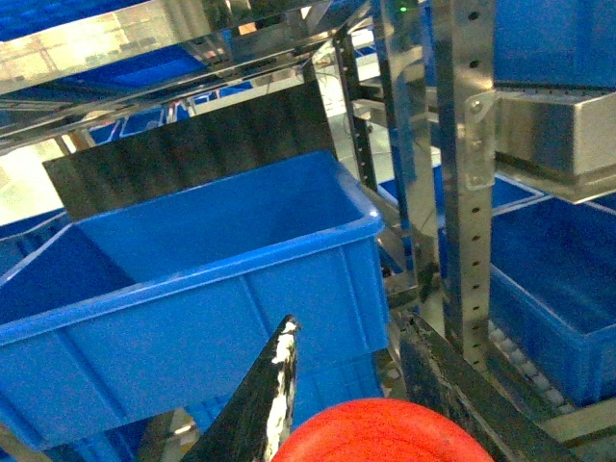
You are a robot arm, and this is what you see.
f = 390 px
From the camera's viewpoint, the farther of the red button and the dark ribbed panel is the dark ribbed panel.
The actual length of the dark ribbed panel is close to 47.6 cm.
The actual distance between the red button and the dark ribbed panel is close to 66.3 cm.
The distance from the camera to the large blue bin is 36.1 cm.
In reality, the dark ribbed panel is 10.8 cm wide.
